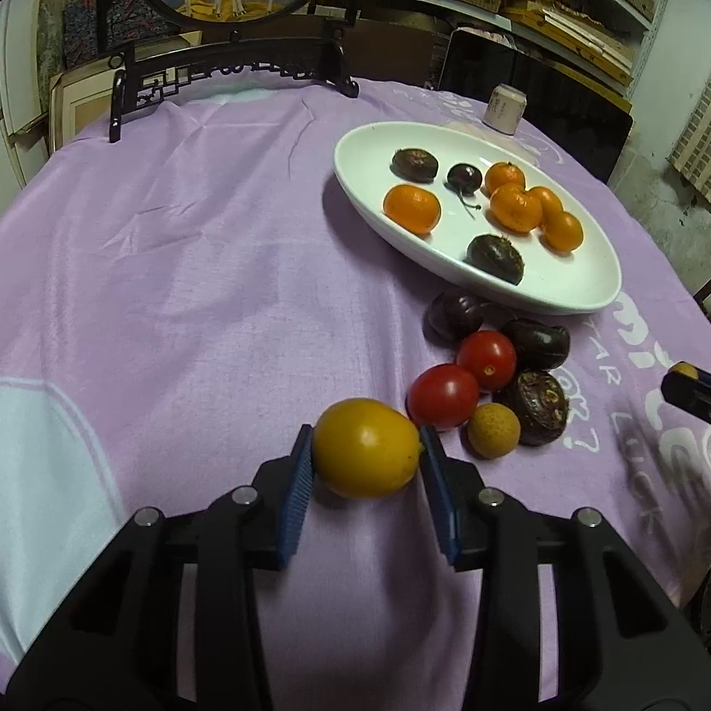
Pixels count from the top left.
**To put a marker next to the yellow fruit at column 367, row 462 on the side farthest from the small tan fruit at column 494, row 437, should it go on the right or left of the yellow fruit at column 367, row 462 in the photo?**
left

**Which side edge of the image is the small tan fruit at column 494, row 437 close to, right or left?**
right

